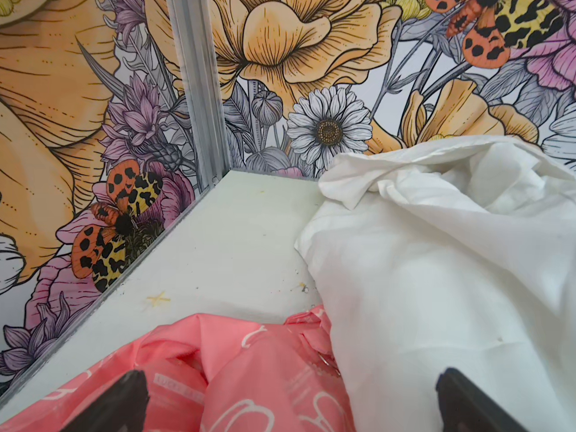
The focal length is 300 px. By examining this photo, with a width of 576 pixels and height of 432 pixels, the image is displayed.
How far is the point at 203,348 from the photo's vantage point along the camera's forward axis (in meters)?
0.165

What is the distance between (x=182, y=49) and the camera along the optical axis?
41.7 cm

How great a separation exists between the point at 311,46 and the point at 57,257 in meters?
0.374

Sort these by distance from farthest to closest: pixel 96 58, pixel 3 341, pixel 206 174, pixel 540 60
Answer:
pixel 206 174, pixel 540 60, pixel 96 58, pixel 3 341

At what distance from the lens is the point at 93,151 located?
1.046 feet

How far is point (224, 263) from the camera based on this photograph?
322 millimetres

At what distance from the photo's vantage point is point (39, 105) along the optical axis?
263 millimetres

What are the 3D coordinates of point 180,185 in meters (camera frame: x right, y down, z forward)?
(-0.166, -0.044, 0.467)

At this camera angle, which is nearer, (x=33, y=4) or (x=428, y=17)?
(x=33, y=4)

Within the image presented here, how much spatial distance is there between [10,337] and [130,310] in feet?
0.339

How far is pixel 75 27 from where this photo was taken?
0.928 feet

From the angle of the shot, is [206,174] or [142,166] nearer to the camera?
[142,166]

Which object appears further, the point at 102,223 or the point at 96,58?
the point at 102,223

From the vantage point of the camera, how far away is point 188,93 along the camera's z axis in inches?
17.63

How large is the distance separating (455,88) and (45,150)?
17.69 inches

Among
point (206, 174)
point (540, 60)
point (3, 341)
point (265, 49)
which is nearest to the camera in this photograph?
point (3, 341)

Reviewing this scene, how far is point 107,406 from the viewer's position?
0.249 ft

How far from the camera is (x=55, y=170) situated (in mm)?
284

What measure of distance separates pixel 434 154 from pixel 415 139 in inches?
7.53

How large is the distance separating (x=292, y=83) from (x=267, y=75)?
3.9 cm

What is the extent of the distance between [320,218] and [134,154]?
23.9cm

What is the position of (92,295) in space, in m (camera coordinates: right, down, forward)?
(-0.221, 0.084, 0.343)

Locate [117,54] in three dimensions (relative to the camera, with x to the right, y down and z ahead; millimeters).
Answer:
(-185, -164, 329)
